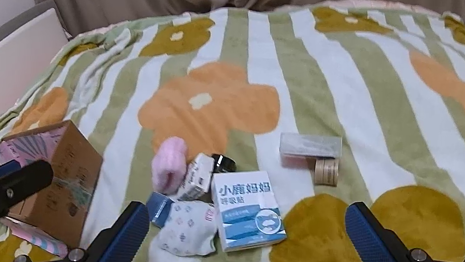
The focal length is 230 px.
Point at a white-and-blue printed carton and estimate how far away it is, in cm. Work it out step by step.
Pixel: (248, 217)
Edges: (215, 213), (277, 203)
Apparent size = sqrt((277 - 215)^2 + (213 - 203)^2) = 63 px
Real size: about 6.8 cm
Depth = focal length * real size / apparent size = 230 * 6.8 / 63 = 24.8 cm
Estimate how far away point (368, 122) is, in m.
0.330
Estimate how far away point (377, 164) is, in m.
0.283
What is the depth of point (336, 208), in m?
0.250
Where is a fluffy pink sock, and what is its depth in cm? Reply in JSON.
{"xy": [168, 166], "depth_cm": 27.0}
